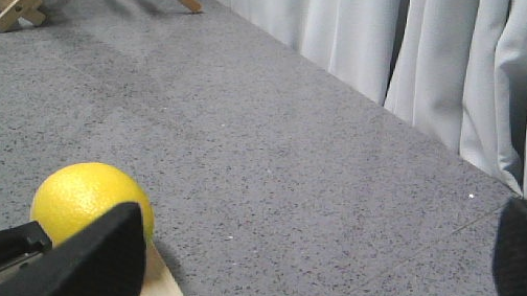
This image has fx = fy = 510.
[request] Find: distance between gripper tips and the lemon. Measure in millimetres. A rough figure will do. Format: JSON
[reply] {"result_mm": 258}
